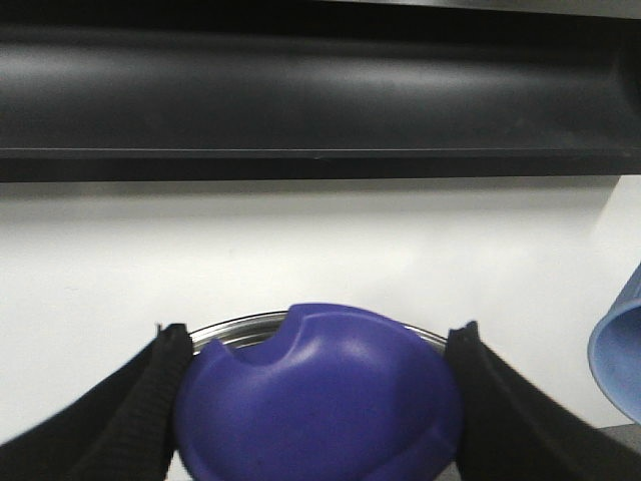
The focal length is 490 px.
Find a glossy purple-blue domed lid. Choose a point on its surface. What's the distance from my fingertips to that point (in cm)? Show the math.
Where the fingertips would meet: pixel (319, 361), depth ~ 11.6 cm
Glossy purple-blue domed lid: pixel (321, 402), depth ~ 11.1 cm
Forward = object depth - fingertip depth = 11.1 - 11.6 = -0.5 cm
Right of the fingertips ~ 0.0 cm
Down from the fingertips ~ 0.8 cm
Straight-line distance = sqrt(forward**2 + right**2 + down**2) = sqrt((-0.5)**2 + 0.0**2 + 0.8**2) = 0.9 cm
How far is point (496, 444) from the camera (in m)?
0.085
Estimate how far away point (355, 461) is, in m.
0.104
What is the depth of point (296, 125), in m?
0.360
